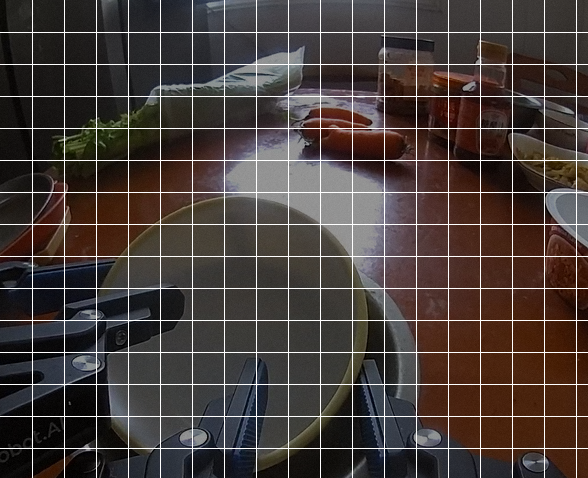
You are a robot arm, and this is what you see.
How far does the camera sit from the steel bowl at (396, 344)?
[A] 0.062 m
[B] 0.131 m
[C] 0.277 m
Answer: B
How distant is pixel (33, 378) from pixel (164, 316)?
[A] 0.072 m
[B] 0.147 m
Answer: A
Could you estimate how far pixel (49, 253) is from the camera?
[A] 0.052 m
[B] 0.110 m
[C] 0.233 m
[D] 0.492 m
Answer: C
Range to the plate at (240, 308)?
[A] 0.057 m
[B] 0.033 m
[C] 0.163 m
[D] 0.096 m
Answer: C
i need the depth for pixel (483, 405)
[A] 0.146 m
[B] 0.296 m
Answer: A
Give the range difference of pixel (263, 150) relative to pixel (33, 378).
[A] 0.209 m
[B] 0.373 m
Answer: B
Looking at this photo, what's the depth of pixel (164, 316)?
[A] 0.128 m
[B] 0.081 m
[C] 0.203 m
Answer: A
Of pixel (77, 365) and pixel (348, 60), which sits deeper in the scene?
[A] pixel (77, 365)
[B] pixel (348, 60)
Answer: B
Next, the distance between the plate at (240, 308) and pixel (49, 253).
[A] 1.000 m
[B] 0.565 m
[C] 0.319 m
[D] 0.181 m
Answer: D
